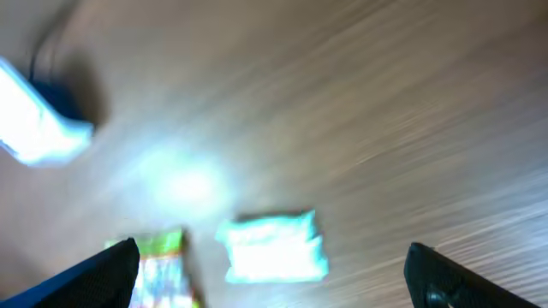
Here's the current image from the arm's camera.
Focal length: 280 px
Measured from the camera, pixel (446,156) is 0.30 m away.
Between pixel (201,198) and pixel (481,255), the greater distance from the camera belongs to pixel (201,198).
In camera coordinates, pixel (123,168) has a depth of 0.42 m.
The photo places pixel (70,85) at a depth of 0.42 m.
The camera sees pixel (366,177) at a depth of 0.32 m.
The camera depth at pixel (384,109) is 0.31 m.
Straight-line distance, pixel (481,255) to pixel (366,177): 0.15 m.
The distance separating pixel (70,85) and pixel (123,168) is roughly 0.15 m.
